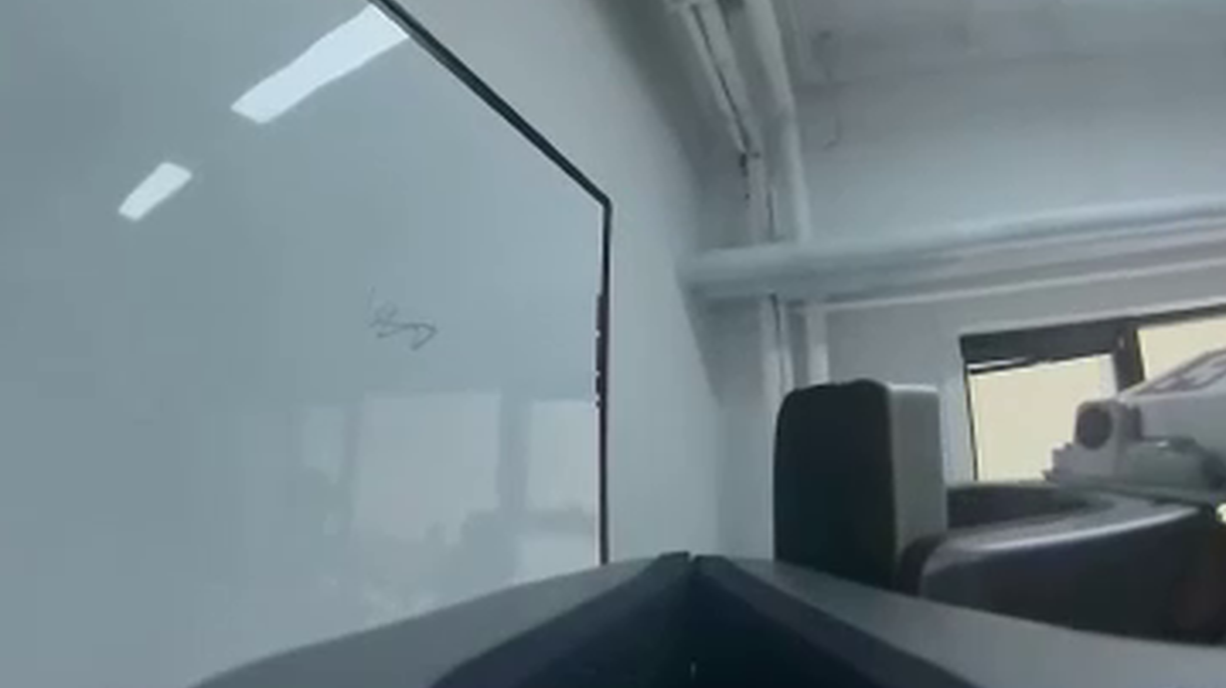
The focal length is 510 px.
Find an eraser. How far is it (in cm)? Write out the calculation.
Location: (849, 478)
Opposite edges: (774, 483), (945, 483)
Apparent size = 945 - 774 = 171 px
Real size: about 4.7 cm
Distance from the camera = focal length * real size / apparent size = 510 * 4.7 / 171 = 14.0 cm
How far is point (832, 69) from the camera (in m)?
2.476
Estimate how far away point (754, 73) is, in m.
2.228
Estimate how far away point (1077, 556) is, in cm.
10.6
